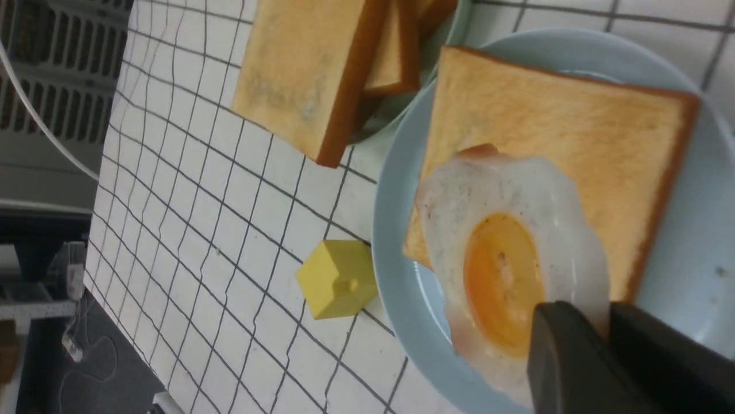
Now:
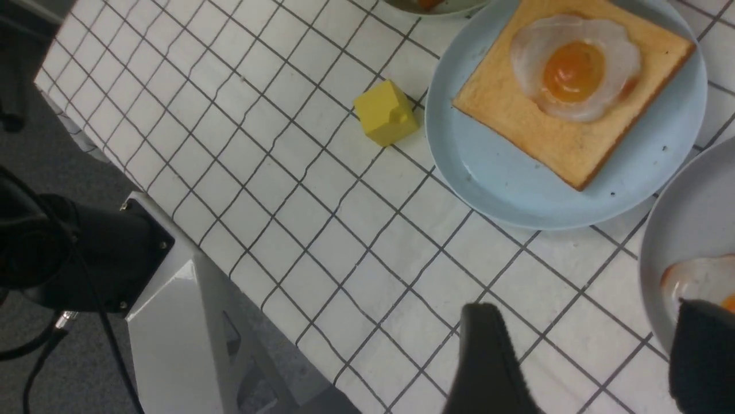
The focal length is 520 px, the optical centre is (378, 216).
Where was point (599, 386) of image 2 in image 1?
out of view
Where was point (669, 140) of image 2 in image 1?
[720, 257]
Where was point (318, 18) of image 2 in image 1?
[266, 167]
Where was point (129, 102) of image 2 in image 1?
[142, 292]
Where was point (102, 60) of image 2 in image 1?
[119, 252]
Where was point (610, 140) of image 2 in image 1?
[615, 283]
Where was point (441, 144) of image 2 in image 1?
[407, 308]
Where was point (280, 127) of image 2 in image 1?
[257, 302]
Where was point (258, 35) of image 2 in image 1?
[223, 199]
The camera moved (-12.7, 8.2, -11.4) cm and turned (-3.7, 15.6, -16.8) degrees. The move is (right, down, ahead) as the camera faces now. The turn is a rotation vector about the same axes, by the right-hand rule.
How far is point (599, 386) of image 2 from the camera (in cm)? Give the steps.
Match in image 1: out of view, so can't triangulate
Depth ≈ 33.7 cm
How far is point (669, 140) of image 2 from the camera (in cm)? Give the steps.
Match in image 1: (720, 257)
Lens distortion: small
Corrected for the turn = (720, 257) rotated by (3.7, -15.6, 16.8) degrees = (527, 287)
Parallax in y = 287 − 140 = 147 px
Pixels from centre = 287 − 216 = 71 px
Depth = (focal length × move down − pixels from centre × move ahead) / parallax = (520 × 8.2 − 71 × (-11.4)) / 147 = (4264 − (-809.4)) / 147 = 5073.4 / 147 = 34.5 cm
